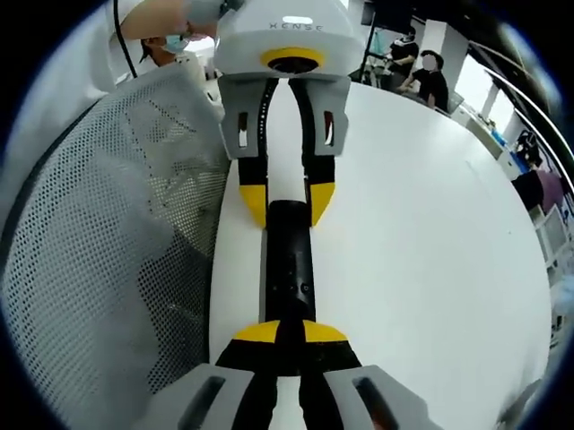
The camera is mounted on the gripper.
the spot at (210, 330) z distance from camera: 12.9 centimeters.
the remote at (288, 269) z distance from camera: 15.0 centimeters.
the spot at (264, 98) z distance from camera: 11.1 centimeters.
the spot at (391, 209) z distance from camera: 20.5 centimeters.
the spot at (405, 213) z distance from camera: 20.2 centimeters.
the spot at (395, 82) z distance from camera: 132.7 centimeters.
